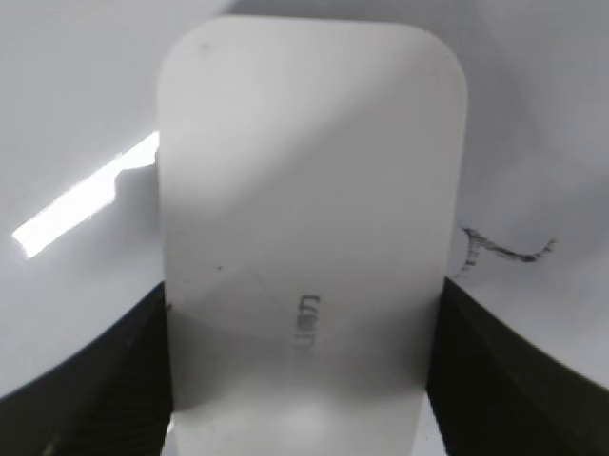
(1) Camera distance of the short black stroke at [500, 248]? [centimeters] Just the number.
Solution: 16.2
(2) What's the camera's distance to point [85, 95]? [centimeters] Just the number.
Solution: 13.1
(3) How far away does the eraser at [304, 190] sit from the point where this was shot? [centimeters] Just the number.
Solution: 9.4
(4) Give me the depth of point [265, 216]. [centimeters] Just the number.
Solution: 9.5
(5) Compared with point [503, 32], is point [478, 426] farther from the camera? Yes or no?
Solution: No.
